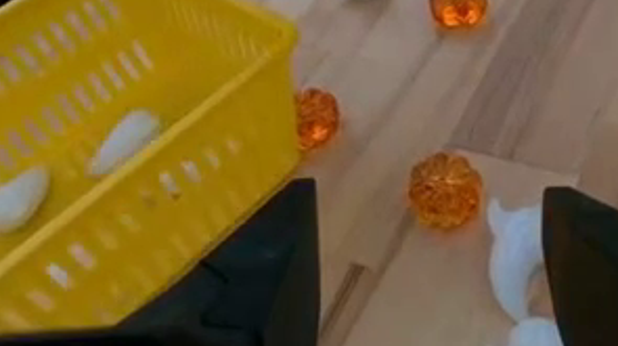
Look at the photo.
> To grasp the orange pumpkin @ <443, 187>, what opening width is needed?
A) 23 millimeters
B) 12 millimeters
A
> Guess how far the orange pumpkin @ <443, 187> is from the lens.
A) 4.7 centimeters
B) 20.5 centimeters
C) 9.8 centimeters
B
